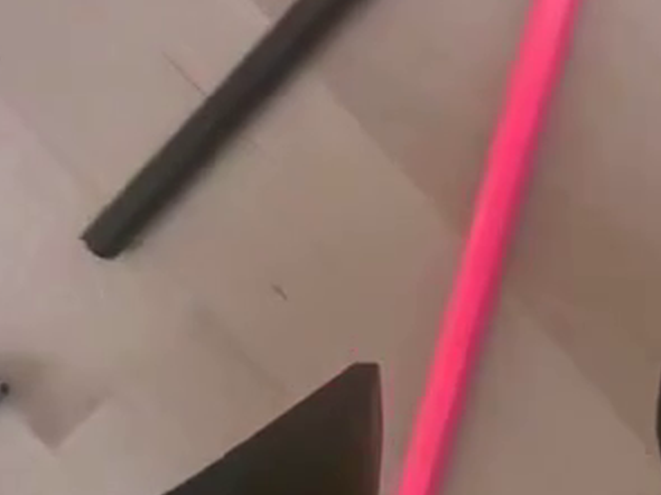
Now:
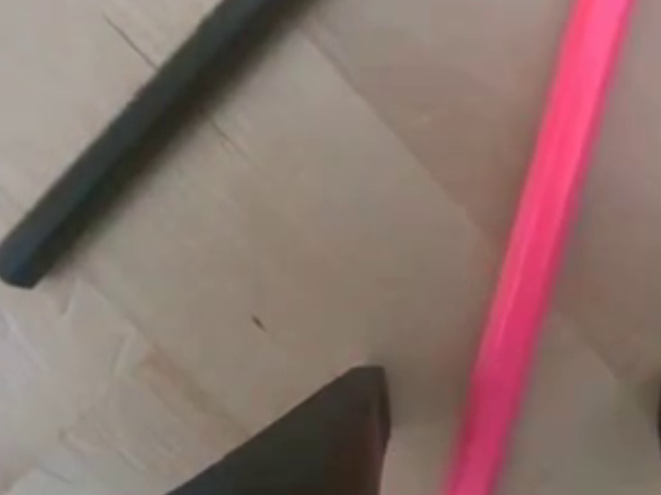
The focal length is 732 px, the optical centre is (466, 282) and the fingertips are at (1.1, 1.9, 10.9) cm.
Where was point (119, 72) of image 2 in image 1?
[178, 100]
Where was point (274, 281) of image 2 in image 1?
[291, 258]
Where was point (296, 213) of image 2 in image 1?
[309, 209]
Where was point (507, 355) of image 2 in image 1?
[462, 330]
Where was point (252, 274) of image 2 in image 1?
[274, 253]
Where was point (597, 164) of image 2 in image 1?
[538, 175]
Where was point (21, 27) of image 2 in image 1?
[112, 69]
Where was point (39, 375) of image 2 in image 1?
[118, 326]
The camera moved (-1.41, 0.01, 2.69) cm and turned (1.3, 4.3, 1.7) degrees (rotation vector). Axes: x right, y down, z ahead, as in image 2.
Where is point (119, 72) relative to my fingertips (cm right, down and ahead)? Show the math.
In image 1: (178, 100)
Lens distortion: small
Without the rotation = (178, 100) rotated by (-1.3, -4.3, -1.7) degrees = (109, 121)
Shift in y = 121 - 72 = 49 px
Pixels from centre = 121 - 282 = -161 px
Depth = (focal length × move down - pixels from centre × move ahead) / shift = (732 × 0.01 - (-161) × 2.69) / 49 = (7.32 - (-433.09)) / 49 = 440.41 / 49 = 9.0 cm
Right of the camera = (x - centre x) × depth / focal length = (119 - 466) × 9.0 / 732 = -4.3 cm
Down from the camera = (y - centre y) × depth / focal length = (72 - 282) × 9.0 / 732 = -2.6 cm
Offset = (right, down, depth) - fingertips = (-4.3, -2.6, 9.0) - (1.1, 1.9, 10.9) = (-5.4, -4.5, -1.9) cm
If I closed now, would that point be between the fingertips? no
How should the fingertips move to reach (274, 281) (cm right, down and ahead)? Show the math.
In image 1: (291, 258)
Lens distortion: small
Without the rotation = (291, 258) rotated by (-1.3, -4.3, -1.7) degrees = (231, 280)
Shift in x = 231 - 274 = -43 px
Pixels from centre = 231 - 466 = -235 px
Depth = (focal length × move right - pixels from centre × move ahead) / shift = (732 × (-1.41) - (-235) × 2.69) / (-43) = (-1032.12 - (-632.15)) / (-43) = -399.97 / (-43) = 9.3 cm
Right of the camera = (x - centre x) × depth / focal length = (274 - 466) × 9.3 / 732 = -2.4 cm
Down from the camera = (y - centre y) × depth / focal length = (281 - 282) × 9.3 / 732 = 0.0 cm
Offset = (right, down, depth) - fingertips = (-2.4, 0.0, 9.3) - (1.1, 1.9, 10.9) = (-3.5, -1.9, -1.6) cm
If I closed now, would that point be between the fingertips? no
